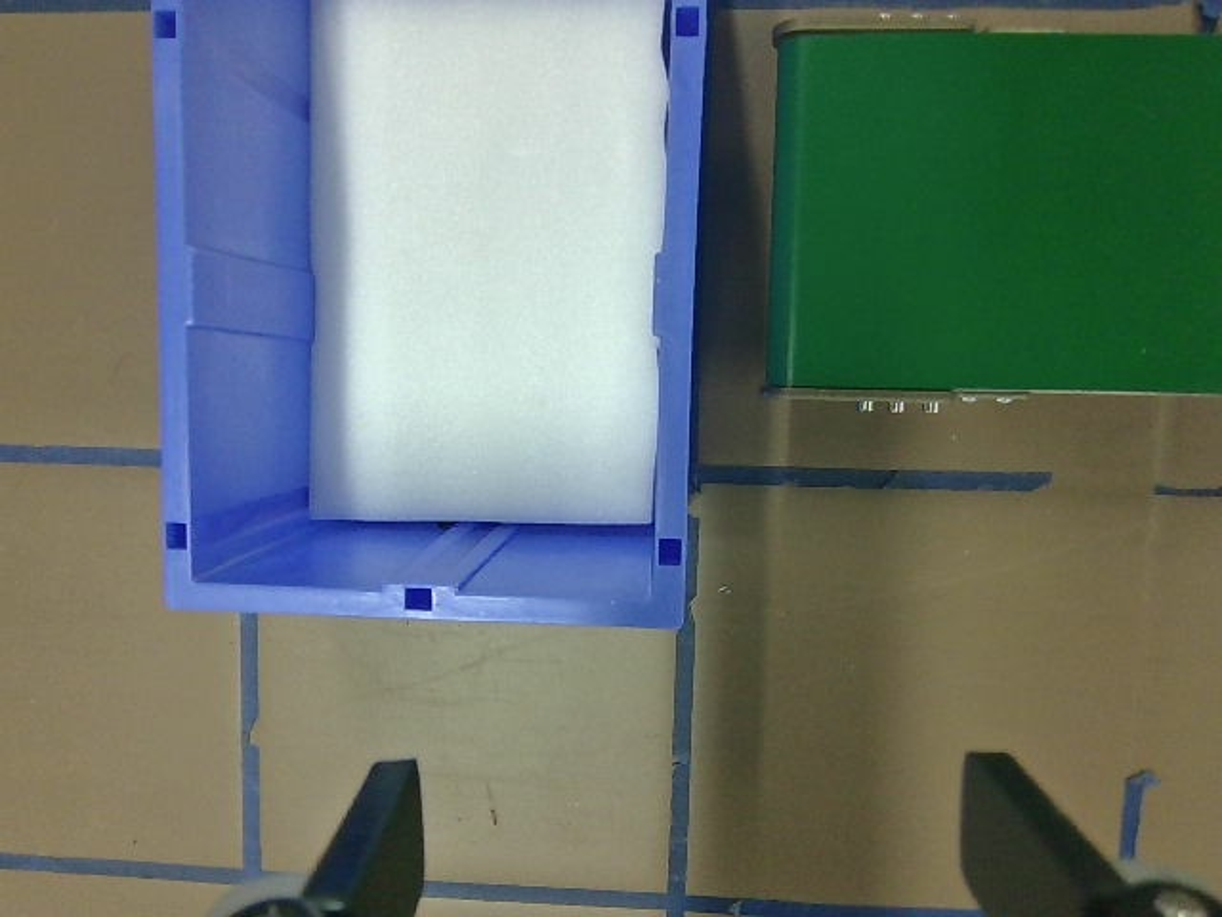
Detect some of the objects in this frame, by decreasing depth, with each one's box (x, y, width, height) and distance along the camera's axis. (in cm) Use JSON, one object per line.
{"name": "white foam sheet", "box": [311, 0, 355, 523], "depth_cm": 42.8}
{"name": "green box", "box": [768, 25, 454, 369], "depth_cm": 37.6}
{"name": "blue plastic bin", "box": [153, 0, 555, 629], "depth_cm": 36.2}

